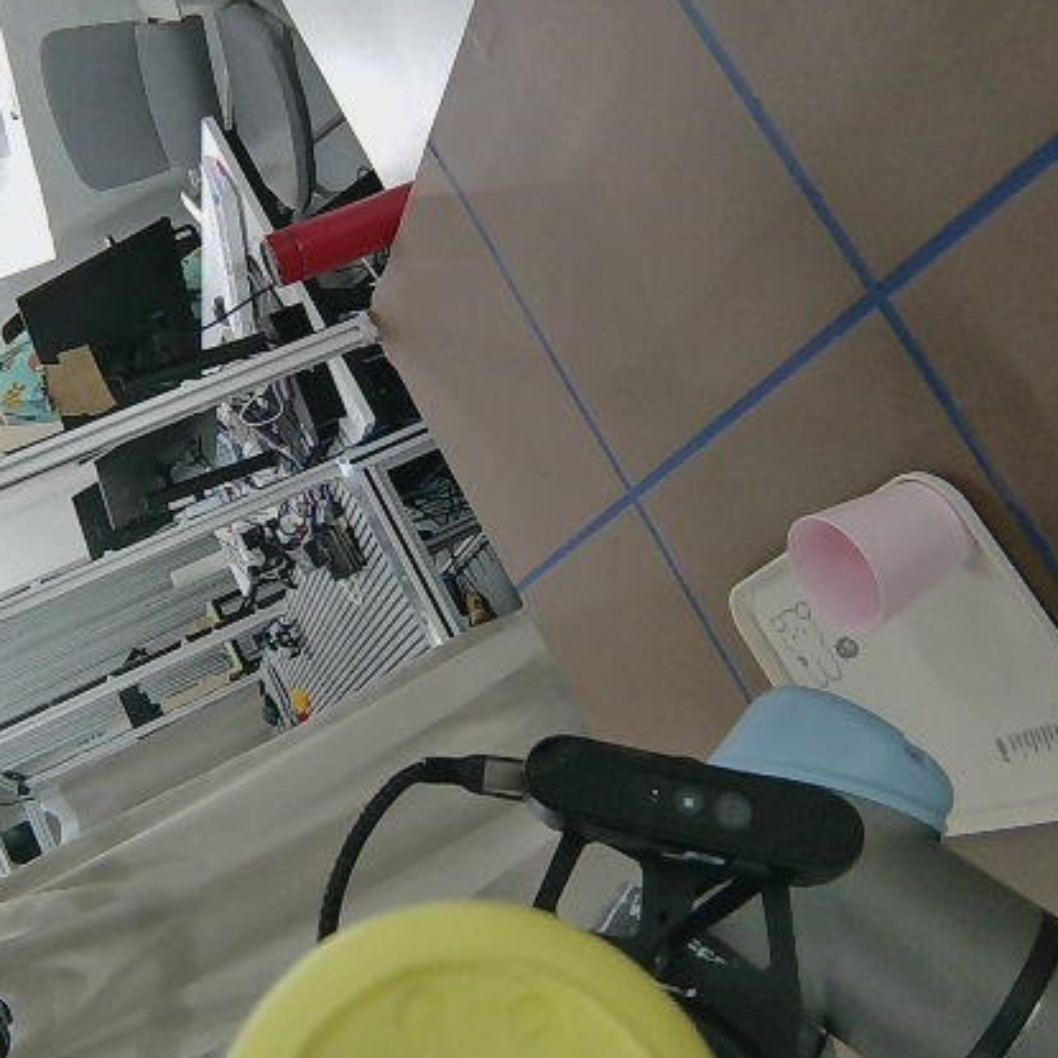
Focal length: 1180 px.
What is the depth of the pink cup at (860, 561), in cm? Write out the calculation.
Physical size ≈ 9.8 cm
Edges: (805, 590), (958, 513)
Size in the image = sqrt((958 - 805)^2 + (590 - 513)^2) = 171 px
Distance = focal length * physical size / size in the image = 1180 * 9.8 / 171 = 67.6 cm
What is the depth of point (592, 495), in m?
1.146
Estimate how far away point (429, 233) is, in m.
1.248
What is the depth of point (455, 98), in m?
1.072
